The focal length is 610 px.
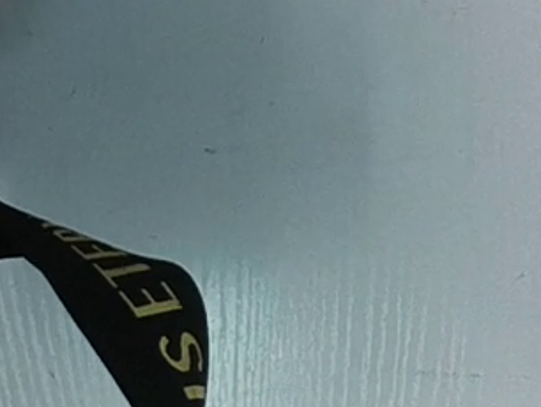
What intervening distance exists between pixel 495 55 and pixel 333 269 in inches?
3.38

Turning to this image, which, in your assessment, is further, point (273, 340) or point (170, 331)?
point (273, 340)

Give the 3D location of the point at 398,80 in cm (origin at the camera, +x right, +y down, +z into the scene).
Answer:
(4.0, -3.7, 18.2)

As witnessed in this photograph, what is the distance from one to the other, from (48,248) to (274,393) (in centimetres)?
10.9

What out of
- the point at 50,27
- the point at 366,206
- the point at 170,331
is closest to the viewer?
the point at 170,331

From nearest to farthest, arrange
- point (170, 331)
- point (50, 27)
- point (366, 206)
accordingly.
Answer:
point (170, 331)
point (50, 27)
point (366, 206)

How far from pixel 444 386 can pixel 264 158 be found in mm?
104

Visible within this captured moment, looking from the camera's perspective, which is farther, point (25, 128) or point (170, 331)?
point (25, 128)

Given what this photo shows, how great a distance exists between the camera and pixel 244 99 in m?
0.178

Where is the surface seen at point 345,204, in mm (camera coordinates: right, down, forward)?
(23, 0, 187)

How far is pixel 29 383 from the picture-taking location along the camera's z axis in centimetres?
18.7

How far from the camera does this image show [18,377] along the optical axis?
0.612ft

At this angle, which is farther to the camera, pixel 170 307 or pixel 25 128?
pixel 25 128

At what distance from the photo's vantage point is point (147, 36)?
0.559ft

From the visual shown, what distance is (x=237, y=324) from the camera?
0.191 m

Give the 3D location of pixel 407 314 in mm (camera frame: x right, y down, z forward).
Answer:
(45, 37, 197)

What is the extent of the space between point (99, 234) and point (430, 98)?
110 mm

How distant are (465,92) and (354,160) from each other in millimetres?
42

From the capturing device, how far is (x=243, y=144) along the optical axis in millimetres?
180

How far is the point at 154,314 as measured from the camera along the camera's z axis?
3.85 inches

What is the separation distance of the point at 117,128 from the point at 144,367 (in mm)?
100

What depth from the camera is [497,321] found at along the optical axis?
0.663 feet

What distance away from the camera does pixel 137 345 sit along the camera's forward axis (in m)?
0.093
